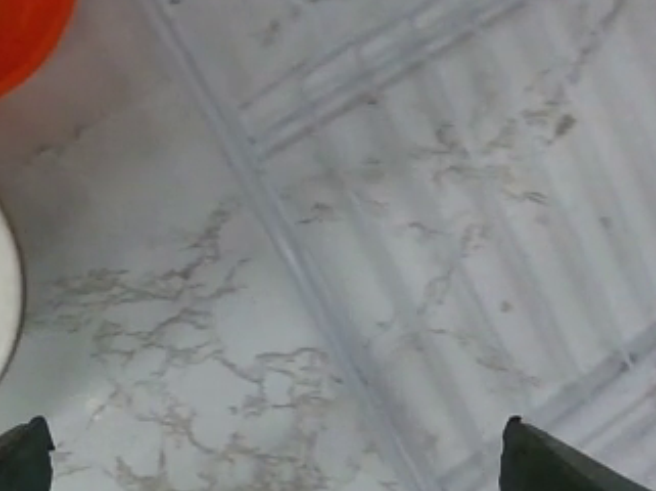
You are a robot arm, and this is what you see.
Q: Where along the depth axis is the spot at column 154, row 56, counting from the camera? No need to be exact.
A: About 0.35 metres.
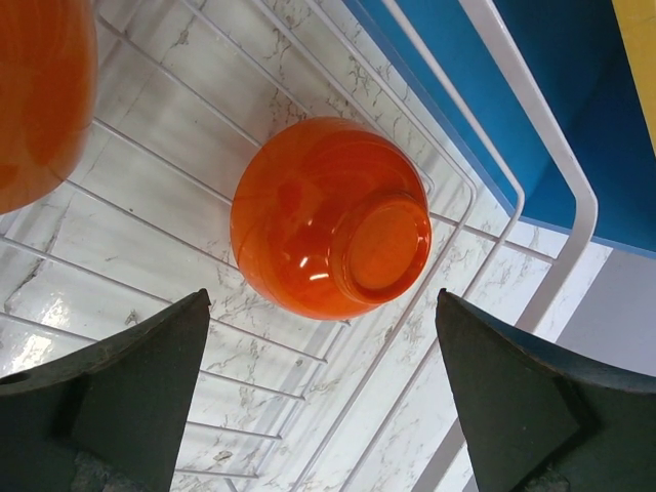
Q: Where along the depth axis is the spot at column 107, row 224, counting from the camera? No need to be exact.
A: About 0.19 metres.
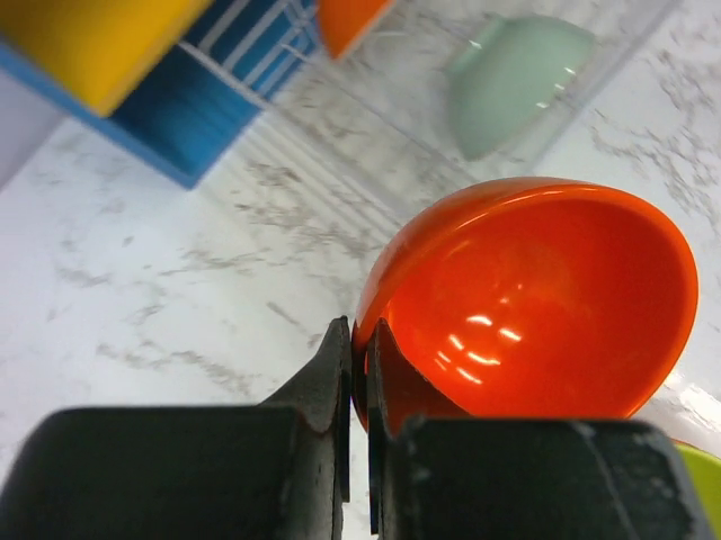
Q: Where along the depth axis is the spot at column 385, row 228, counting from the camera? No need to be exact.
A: About 0.41 metres.
